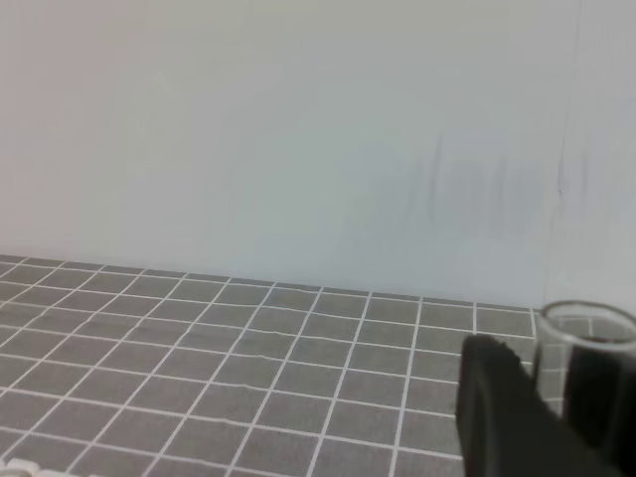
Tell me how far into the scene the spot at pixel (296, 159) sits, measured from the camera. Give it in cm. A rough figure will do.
56 cm from the camera.
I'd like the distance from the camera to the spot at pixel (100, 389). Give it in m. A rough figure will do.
About 0.45 m.
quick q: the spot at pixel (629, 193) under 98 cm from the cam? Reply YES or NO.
YES
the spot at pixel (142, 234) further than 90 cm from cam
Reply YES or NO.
NO
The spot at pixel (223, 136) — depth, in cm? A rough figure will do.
57 cm from the camera.
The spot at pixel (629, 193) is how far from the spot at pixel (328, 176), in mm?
I get 252 mm.
